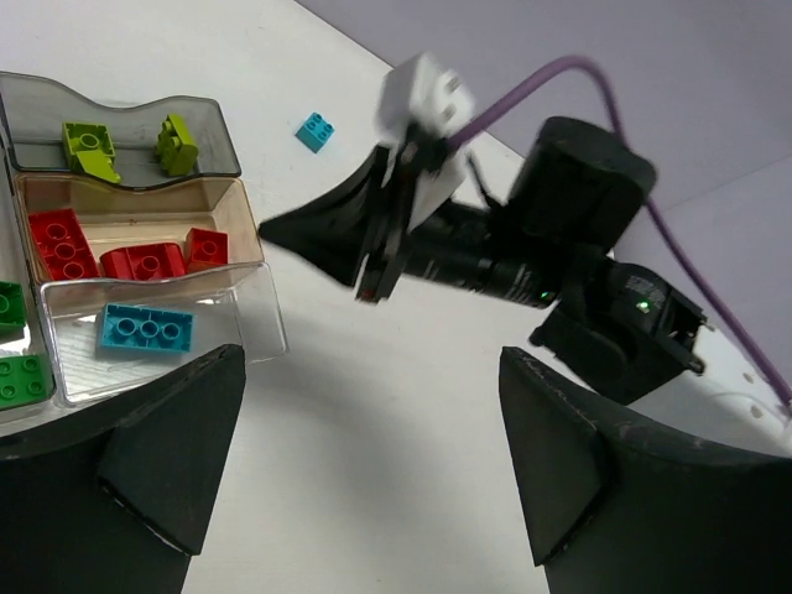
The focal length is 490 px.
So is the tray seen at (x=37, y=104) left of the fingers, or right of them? left
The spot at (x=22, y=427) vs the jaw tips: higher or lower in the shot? Lower
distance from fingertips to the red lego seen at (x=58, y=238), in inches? 12.6
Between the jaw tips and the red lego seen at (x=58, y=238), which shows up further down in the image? The jaw tips
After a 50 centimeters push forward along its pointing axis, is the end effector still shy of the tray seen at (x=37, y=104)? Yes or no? No
